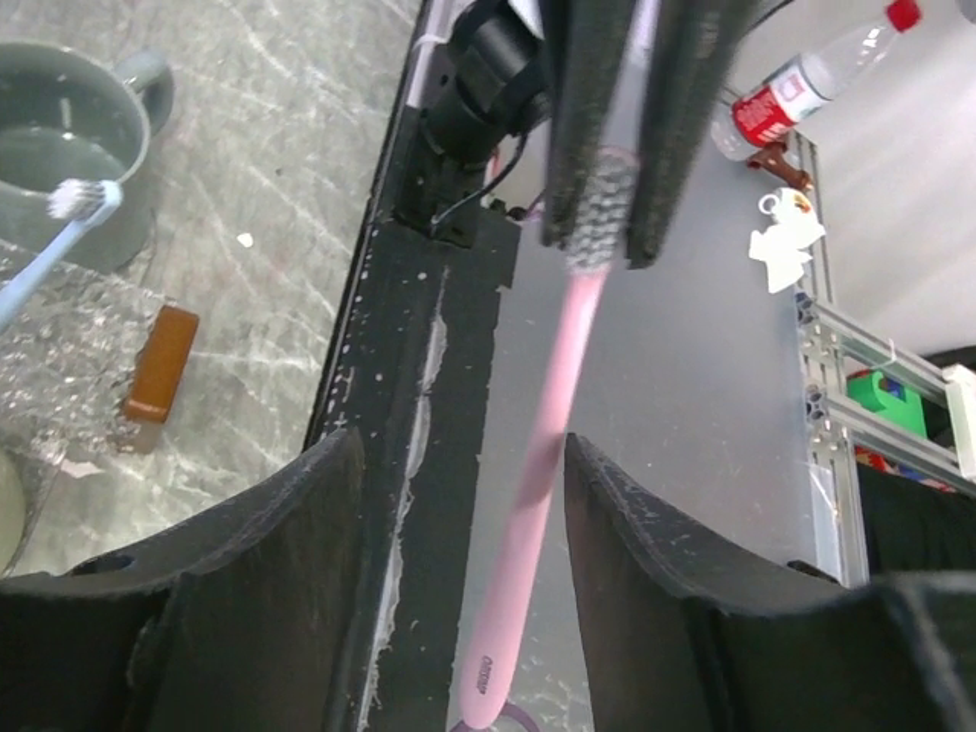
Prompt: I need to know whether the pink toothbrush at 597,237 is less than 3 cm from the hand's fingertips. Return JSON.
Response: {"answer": false}

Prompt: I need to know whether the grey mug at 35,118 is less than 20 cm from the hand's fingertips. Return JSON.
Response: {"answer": false}

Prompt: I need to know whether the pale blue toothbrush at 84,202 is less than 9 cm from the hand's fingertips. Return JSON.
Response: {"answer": false}

